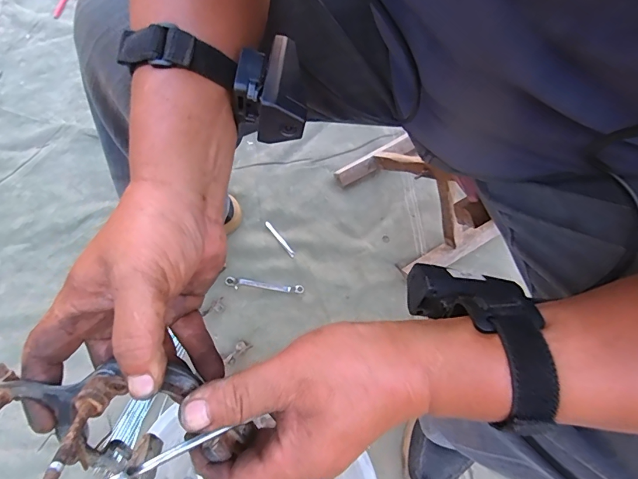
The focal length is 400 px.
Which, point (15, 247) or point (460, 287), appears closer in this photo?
point (460, 287)

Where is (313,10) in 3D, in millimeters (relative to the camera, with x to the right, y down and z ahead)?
(-6, -196, 345)

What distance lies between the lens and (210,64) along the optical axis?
242 millimetres

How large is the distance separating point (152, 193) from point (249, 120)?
0.290 feet

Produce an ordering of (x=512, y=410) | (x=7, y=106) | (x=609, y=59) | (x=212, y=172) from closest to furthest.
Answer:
(x=609, y=59) < (x=512, y=410) < (x=212, y=172) < (x=7, y=106)

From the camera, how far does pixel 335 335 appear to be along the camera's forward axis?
0.215m

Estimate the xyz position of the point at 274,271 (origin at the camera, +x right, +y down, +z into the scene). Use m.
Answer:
(-0.084, 0.059, 0.745)

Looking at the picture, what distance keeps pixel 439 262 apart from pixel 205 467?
604mm

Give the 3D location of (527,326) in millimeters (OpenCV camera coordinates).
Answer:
(109, 46, 224)

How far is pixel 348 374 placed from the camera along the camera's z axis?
0.666 ft

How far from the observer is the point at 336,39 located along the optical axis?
1.185 feet

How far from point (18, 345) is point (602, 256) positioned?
0.836 m

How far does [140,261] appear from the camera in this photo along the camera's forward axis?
0.621ft

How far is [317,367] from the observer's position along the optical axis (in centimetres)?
20.0

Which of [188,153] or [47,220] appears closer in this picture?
[188,153]

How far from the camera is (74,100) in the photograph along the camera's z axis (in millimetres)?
808

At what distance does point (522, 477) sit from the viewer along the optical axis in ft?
1.417

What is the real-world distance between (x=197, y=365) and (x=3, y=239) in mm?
697

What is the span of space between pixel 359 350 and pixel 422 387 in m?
0.036

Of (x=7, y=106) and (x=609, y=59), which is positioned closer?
(x=609, y=59)

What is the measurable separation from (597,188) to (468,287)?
5.69 inches

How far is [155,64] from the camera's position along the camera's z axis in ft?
0.751

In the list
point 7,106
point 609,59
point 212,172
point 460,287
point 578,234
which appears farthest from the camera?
point 7,106
